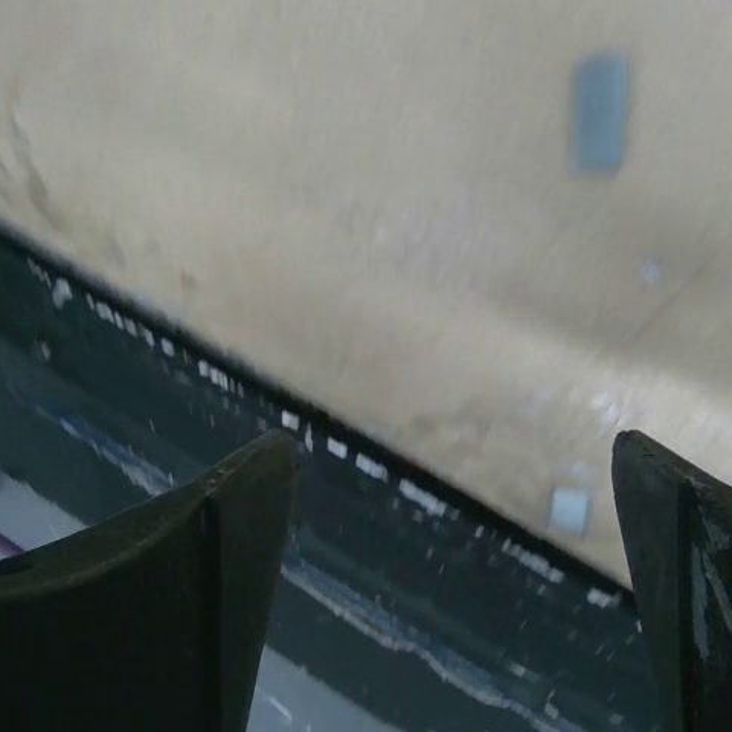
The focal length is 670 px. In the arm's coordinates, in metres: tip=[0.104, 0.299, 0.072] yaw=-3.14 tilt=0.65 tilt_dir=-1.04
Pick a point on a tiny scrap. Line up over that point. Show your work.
Tiny scrap: at (598, 130)
Spot straight below the gripper: (532, 358)
Error right in the picture ≈ 0.016 m
Error up in the picture ≈ 0.067 m
Picture right, in the arm's axes = (cos(yaw), sin(yaw)) = (cos(-3.14), sin(-3.14)) = (-1.000, -0.002)
Picture up, in the arm's axes = (-sin(yaw), cos(yaw)) = (0.002, -1.000)
Move = error right × picture right + error up × picture up = 0.016 × (-1.000, -0.002) + 0.067 × (0.002, -1.000) = (-0.016, -0.067) m
Goal = tip + move = (0.104, 0.299) + (-0.016, -0.067) = (0.088, 0.232) m
Distance to move = √((-0.016)² + (-0.067)²) = 0.069 m
Lined up already (within 0.02 m)? 0.069 ≥ 0.02, so no
